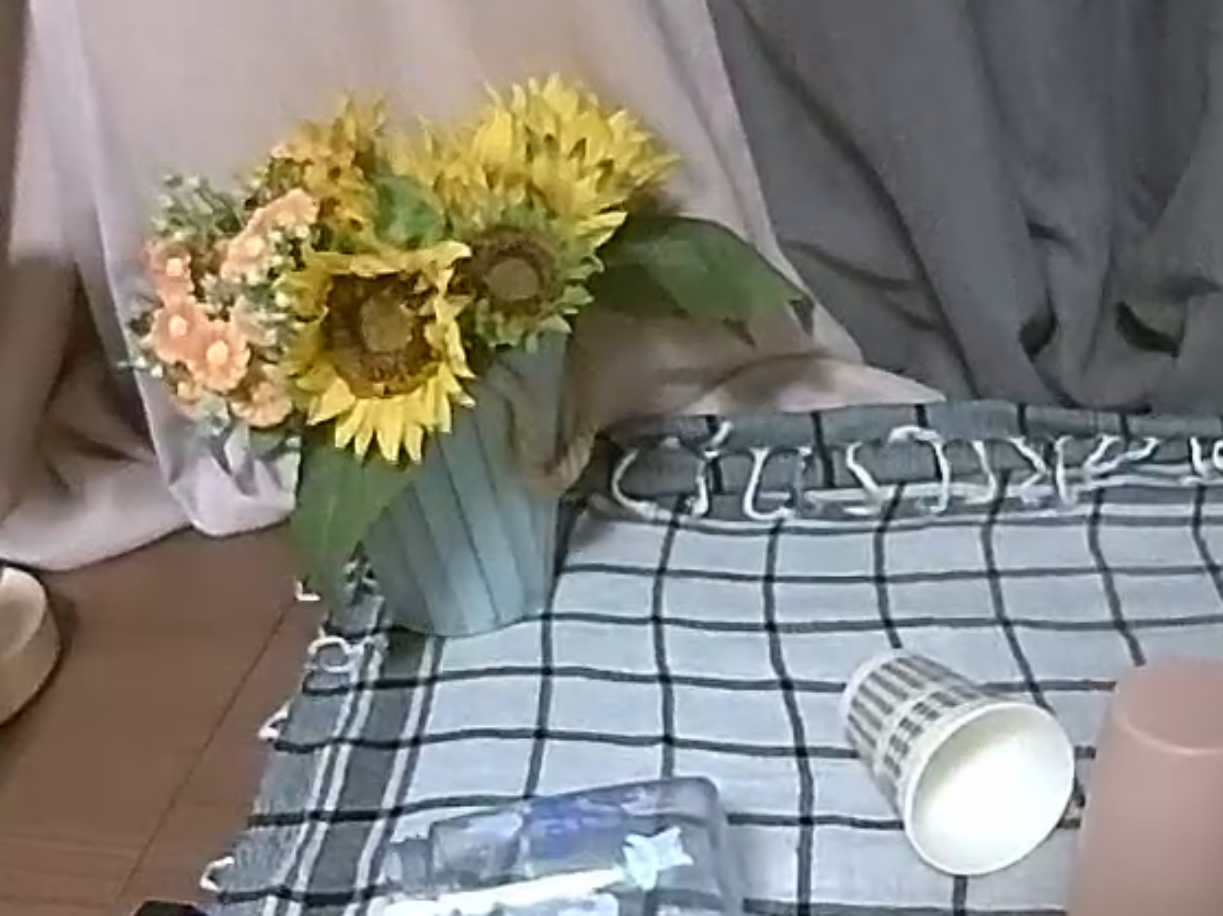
- To grasp the white paper cup located at (976, 768), what opening width is needed? No need to be exact.
- roughly 7 cm
- Tell me: the sunflower pot located at (463, 551) or the white paper cup located at (976, 768), which is nearer the camera?
- the white paper cup
- I need the length of the white paper cup located at (976, 768). No need to be exact.
- roughly 10 cm
